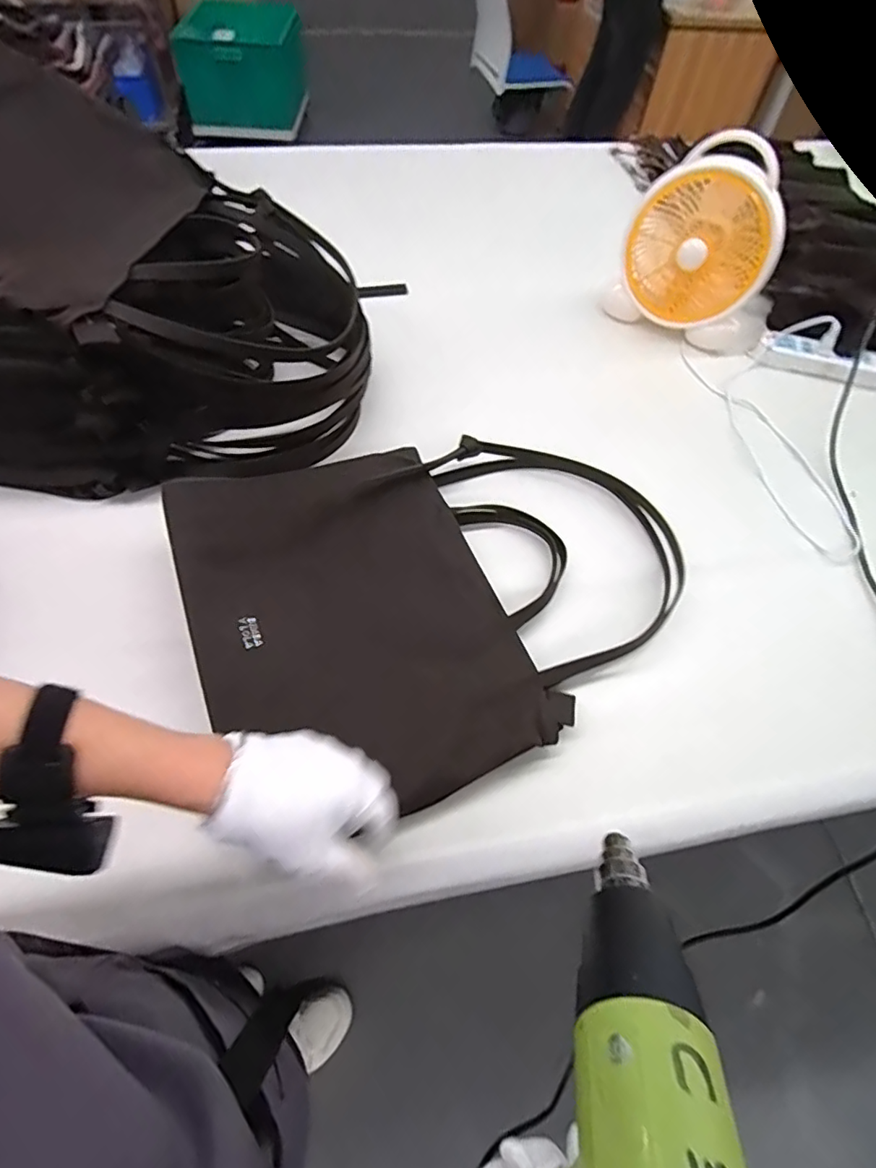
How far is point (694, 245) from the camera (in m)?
0.734
